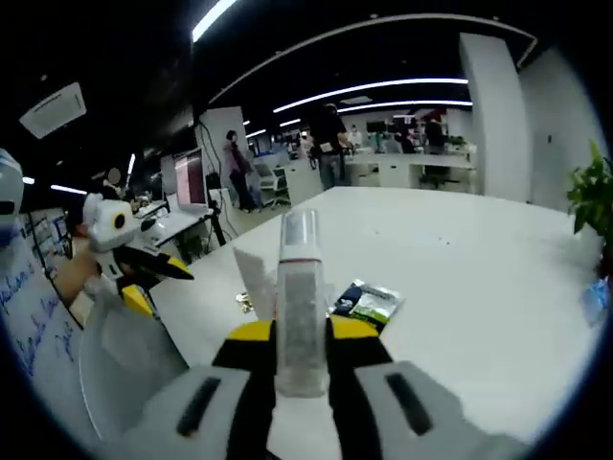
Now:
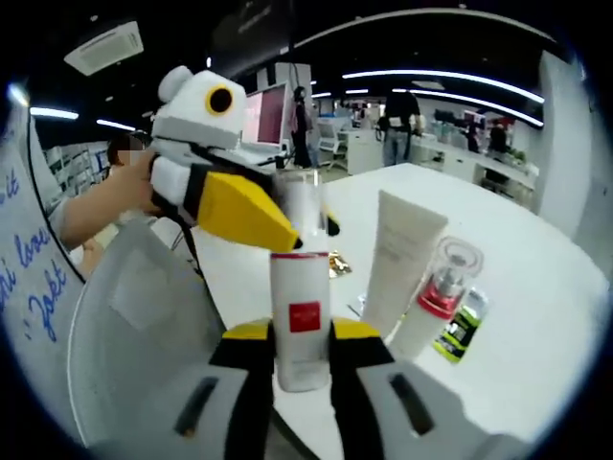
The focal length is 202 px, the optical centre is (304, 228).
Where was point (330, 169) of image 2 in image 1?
[274, 206]
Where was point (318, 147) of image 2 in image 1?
[259, 187]
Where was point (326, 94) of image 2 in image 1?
[260, 131]
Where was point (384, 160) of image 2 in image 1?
[323, 185]
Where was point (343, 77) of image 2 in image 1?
[274, 111]
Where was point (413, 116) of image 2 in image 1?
[341, 137]
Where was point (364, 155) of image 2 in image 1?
[303, 186]
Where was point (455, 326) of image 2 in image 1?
hidden
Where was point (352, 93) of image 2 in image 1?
[286, 125]
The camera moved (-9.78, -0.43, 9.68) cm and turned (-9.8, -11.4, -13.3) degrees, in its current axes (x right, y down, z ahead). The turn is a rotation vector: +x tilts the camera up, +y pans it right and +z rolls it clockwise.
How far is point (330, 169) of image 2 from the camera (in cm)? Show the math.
Same point in image 1: (274, 206)
Lens distortion: small
Without the rotation = (274, 206) rotated by (9.8, 11.4, 13.3) degrees = (324, 169)
Disparity in x = 324 - 330 = -6 px, too small to triangulate
Estimated depth ≈ 345.8 cm
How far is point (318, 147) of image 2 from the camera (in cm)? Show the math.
Same point in image 1: (259, 187)
Lens distortion: small
Without the rotation = (259, 187) rotated by (9.8, 11.4, 13.3) degrees = (313, 146)
Disparity in x = 313 - 318 = -5 px, too small to triangulate
Estimated depth ≈ 338.0 cm
